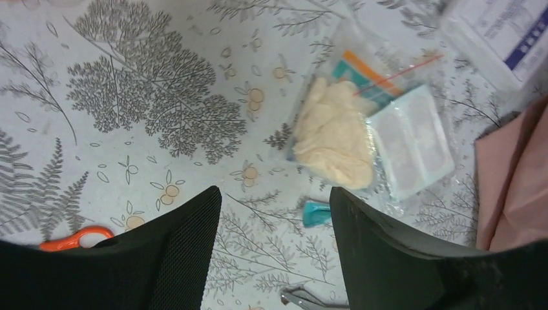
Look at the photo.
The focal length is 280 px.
How far off is the white box at <504, 32> from whoever took this picture (cm)? Leave out the unit.
=> 21.7
Which is further off, the spot at pixel <426, 82> or the spot at pixel <183, 260>?
=> spot at pixel <426, 82>
Is it the case that the spot at pixel <467, 152> lies farther from the camera than the spot at pixel <178, 130>? (Y/N)
=> Y.
What distance separates the spot at pixel <286, 163> from the camera (cm)? Leave out the unit.
=> 22.6
Estimate how far from the lens the spot at pixel <103, 30> is. In cm, please. Leave out the unit.
=> 17.9
Please report the distance between the lens and the spot at pixel <29, 73>. In cm, please. Leave out the unit.
=> 17.5
If I drew a straight line from the white box at <504, 32> to the spot at pixel <286, 163>, how long would it be (cm)? Leave out the unit.
=> 20.0
